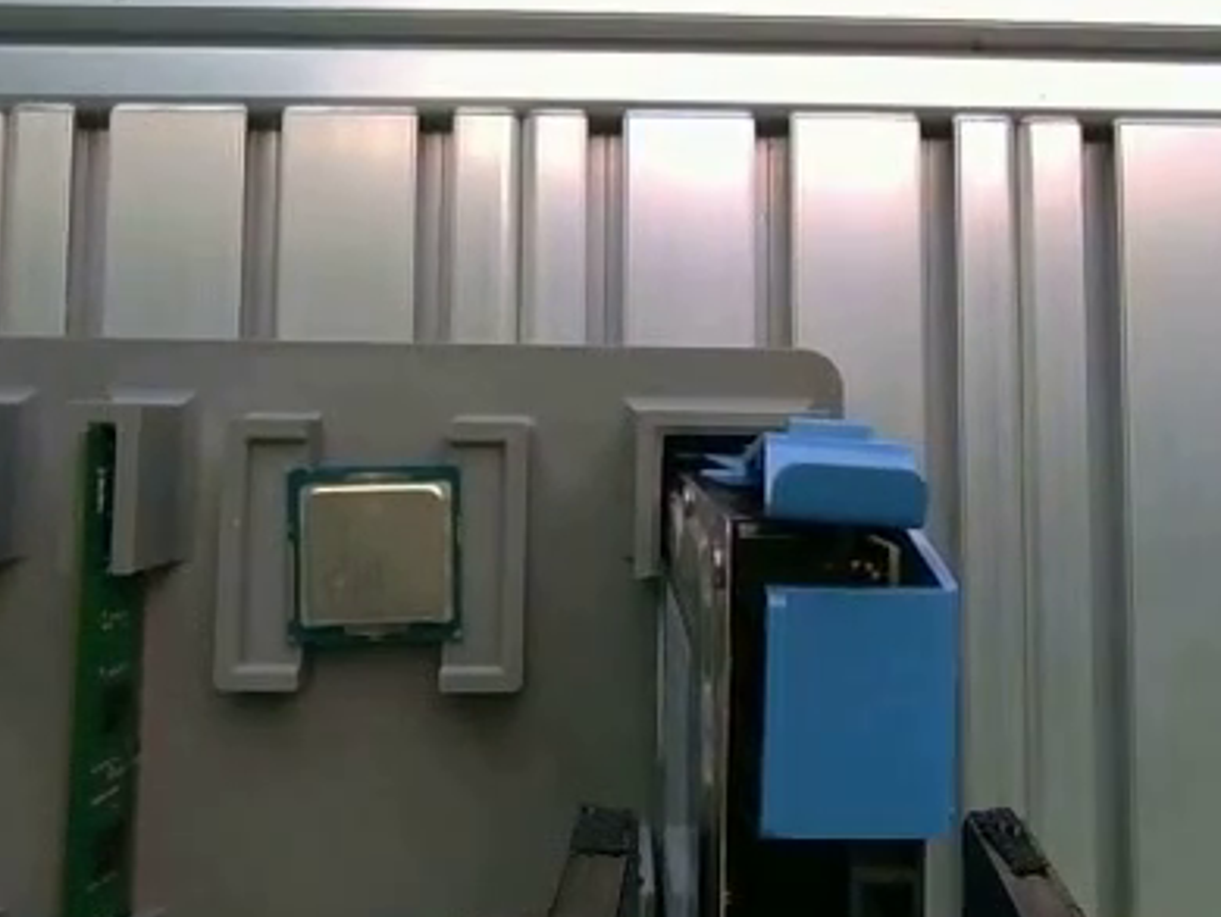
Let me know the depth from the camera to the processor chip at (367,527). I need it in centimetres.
Close to 26.1 centimetres.

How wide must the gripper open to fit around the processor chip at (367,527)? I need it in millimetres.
34 millimetres or so.

